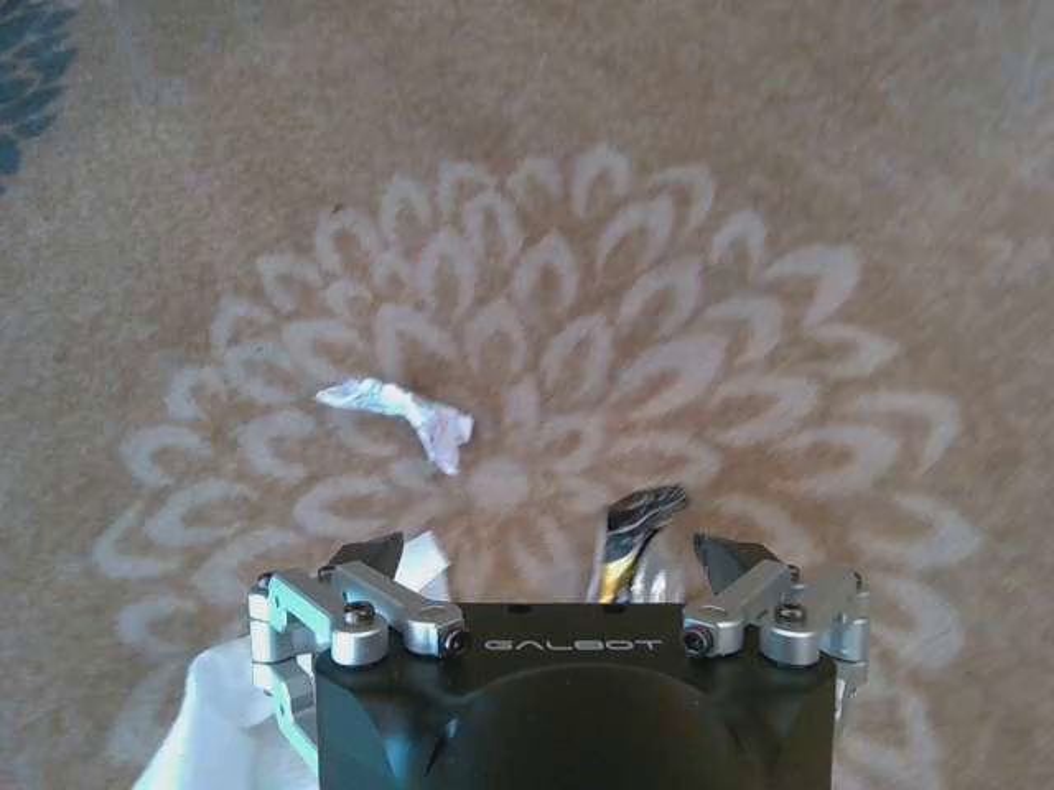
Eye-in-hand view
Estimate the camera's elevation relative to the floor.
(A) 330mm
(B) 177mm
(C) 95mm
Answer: A
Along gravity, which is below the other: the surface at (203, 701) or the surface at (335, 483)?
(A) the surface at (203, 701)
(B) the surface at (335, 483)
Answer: B
